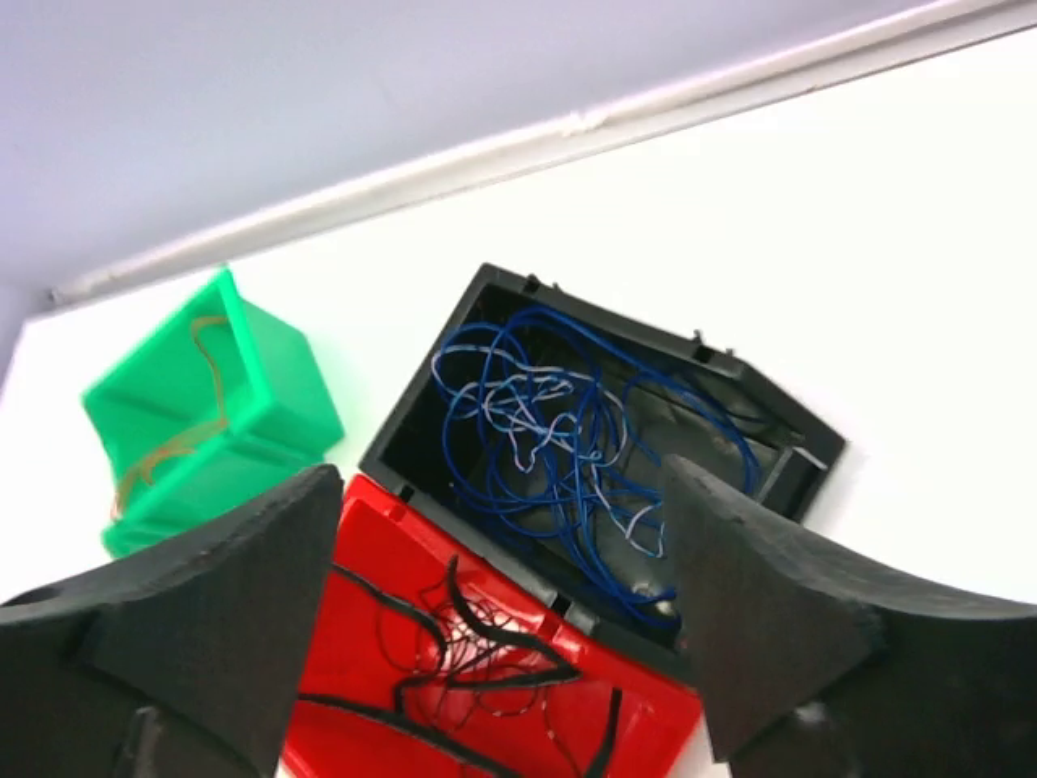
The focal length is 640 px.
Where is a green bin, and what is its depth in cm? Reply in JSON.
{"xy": [156, 396], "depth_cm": 44.9}
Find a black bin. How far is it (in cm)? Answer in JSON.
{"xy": [798, 449], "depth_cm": 25.9}
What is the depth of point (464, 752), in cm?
29.8
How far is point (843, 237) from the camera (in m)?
0.32
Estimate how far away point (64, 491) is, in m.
0.53
